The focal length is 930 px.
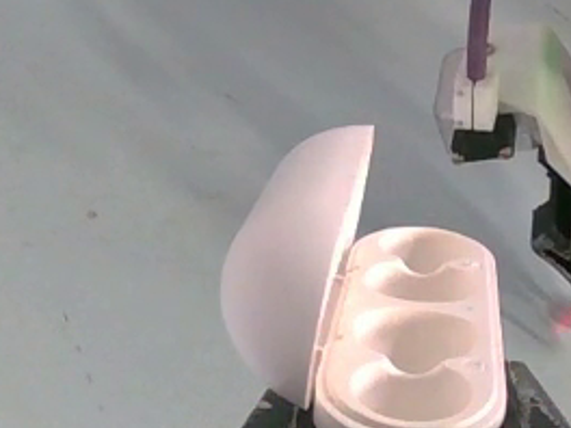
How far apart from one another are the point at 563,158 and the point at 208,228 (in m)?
0.194

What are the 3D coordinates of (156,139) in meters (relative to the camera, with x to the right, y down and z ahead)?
(-0.064, -0.038, 0.503)

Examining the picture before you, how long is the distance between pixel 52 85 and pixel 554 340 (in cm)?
29.4

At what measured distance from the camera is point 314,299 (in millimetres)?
113

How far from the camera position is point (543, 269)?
0.497 meters

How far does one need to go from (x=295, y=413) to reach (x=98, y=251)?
1.168 ft

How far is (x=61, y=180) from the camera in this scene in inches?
18.90

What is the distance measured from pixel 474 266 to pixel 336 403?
0.105 feet

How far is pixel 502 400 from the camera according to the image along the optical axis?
113 millimetres

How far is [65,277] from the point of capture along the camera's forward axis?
0.451 m

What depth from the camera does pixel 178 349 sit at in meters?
0.439

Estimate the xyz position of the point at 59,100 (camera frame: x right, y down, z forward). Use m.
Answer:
(-0.114, -0.058, 0.506)

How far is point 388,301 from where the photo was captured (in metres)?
0.122

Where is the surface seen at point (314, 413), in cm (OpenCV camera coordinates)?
(0.4, 2.5, 11.4)

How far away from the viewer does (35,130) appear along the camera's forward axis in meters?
0.494

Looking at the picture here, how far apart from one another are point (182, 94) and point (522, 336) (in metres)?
0.224

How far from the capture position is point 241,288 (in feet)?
0.387
